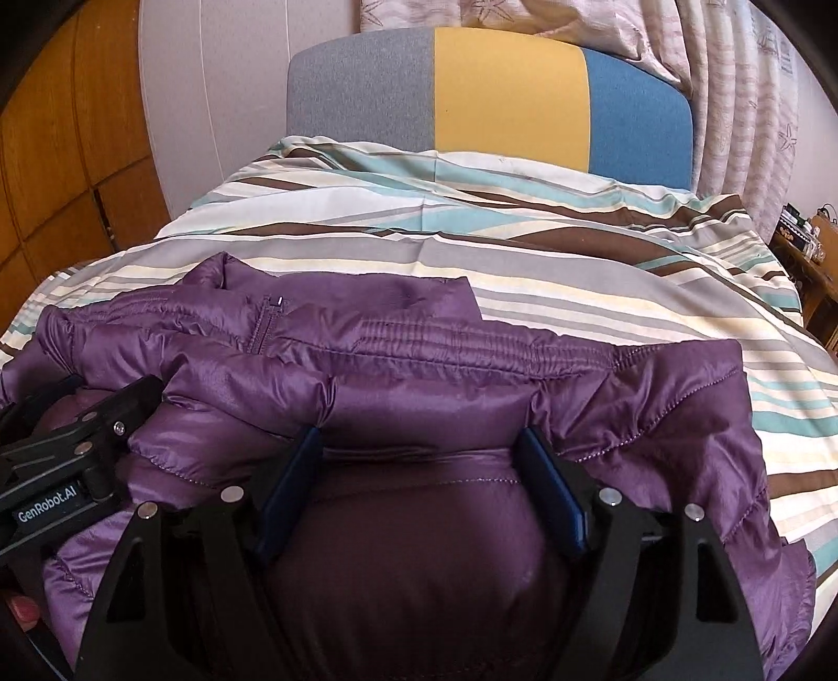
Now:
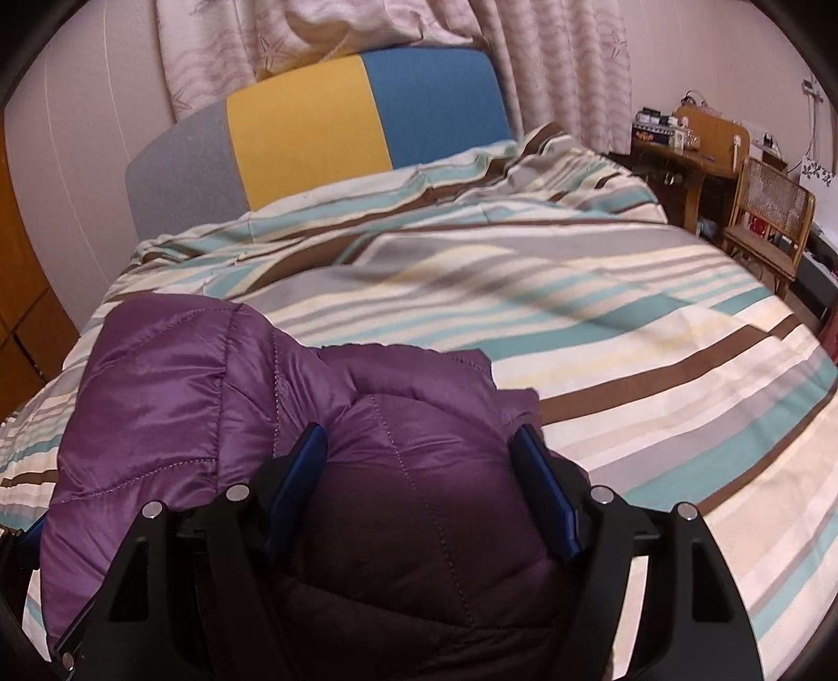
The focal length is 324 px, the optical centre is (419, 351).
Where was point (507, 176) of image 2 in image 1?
[692, 229]
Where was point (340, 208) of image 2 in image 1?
[534, 188]
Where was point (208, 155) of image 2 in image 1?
[402, 75]
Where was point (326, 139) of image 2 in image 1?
[534, 113]
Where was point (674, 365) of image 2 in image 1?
out of view
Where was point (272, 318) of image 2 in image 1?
[596, 298]
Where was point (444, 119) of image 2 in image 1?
[644, 145]
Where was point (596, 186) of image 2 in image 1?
[764, 276]
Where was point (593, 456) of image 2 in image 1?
[813, 521]
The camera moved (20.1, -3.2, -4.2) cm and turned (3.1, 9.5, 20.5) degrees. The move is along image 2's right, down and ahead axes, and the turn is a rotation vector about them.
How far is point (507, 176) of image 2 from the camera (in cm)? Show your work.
Same point in image 1: (692, 229)
Lens distortion: too large to triangulate
Depth by eye ≈ 65.1 cm
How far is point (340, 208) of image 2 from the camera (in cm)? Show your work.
Same point in image 1: (534, 188)
Lens distortion: too large to triangulate
Depth by eye ≈ 69.7 cm
